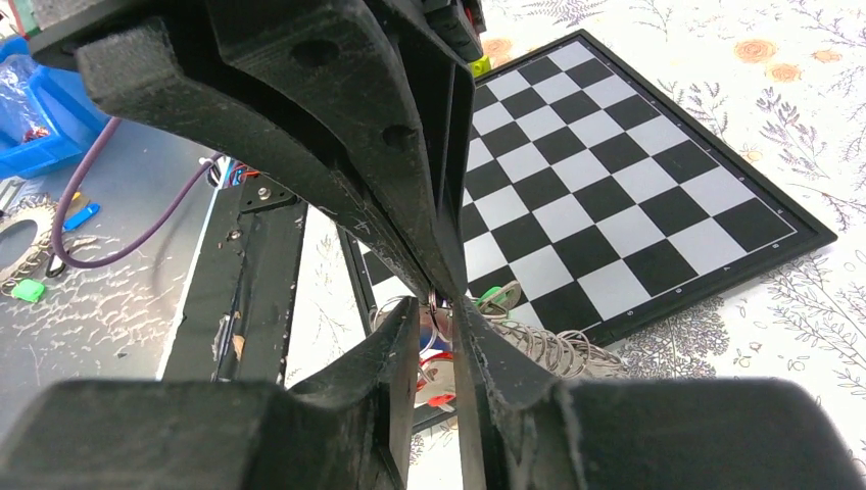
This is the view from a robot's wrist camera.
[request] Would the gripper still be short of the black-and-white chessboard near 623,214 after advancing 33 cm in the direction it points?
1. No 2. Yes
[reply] 1
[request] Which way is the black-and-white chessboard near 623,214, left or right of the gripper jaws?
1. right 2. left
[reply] 1
